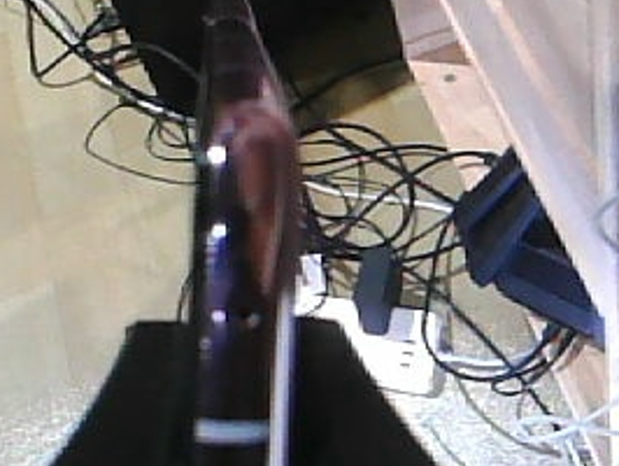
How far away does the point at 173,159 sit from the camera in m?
1.55

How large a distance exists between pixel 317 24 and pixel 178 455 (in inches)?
59.45

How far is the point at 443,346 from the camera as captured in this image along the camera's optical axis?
1306mm

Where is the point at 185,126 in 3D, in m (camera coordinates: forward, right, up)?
(1.582, -0.172, 0.146)

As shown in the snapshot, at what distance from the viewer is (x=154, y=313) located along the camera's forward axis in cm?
142.5

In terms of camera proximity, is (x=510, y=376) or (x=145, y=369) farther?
(x=510, y=376)

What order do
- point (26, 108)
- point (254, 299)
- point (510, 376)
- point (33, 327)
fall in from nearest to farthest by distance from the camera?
point (254, 299)
point (510, 376)
point (33, 327)
point (26, 108)

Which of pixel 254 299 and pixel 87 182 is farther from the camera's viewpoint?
pixel 87 182

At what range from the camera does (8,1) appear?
1792 millimetres

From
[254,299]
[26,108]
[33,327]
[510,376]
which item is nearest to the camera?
[254,299]

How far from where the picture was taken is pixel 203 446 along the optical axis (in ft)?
0.29

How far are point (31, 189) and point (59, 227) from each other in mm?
86

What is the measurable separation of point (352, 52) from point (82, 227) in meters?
0.43

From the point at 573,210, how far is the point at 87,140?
96.7 centimetres

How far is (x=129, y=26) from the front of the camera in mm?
1435

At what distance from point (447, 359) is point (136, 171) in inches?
20.16

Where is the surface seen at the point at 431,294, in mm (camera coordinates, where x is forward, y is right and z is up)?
(1336, 138, -69)

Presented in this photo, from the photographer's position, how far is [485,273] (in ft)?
3.89

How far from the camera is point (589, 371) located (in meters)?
1.15

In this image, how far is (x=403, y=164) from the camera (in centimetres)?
144.6

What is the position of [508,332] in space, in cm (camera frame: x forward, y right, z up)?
(129.7, 21.6, -10.6)

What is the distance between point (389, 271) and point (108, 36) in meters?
0.64

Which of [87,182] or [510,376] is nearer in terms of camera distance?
[510,376]
